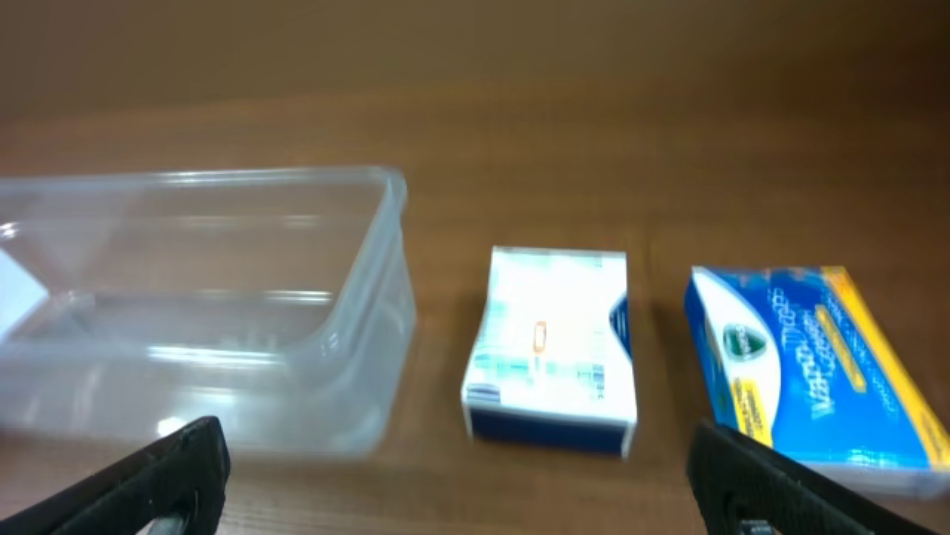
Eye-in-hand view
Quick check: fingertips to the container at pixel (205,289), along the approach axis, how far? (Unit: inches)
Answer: I'd say 9.3 in.
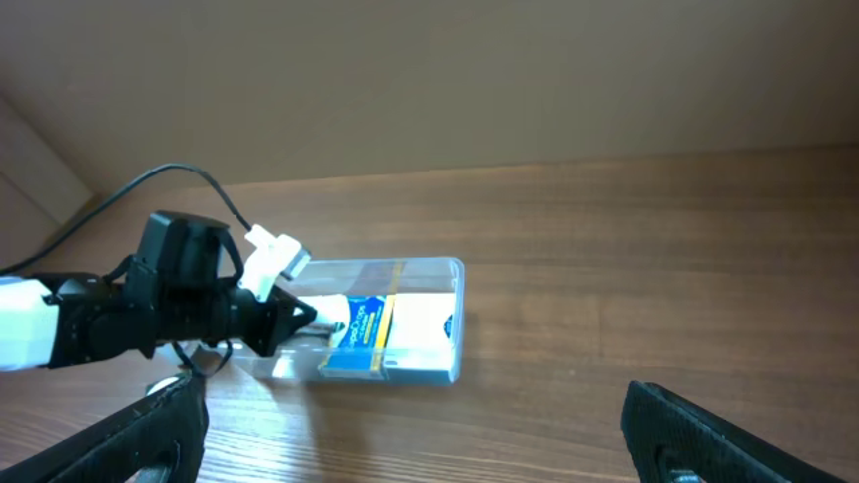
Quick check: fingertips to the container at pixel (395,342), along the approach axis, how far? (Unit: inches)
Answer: I'd say 14.0 in.
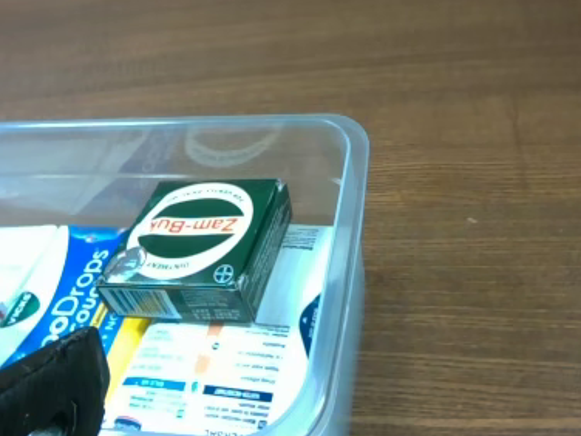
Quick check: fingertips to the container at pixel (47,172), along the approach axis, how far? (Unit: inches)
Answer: I'd say 6.1 in.
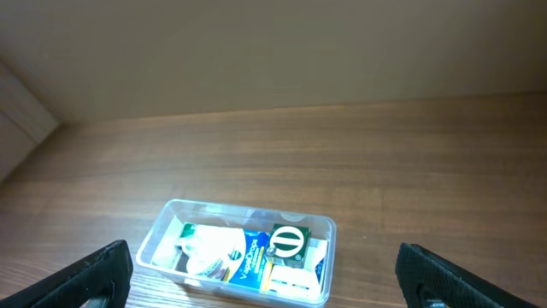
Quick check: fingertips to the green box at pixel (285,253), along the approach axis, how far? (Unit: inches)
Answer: I'd say 10.3 in.
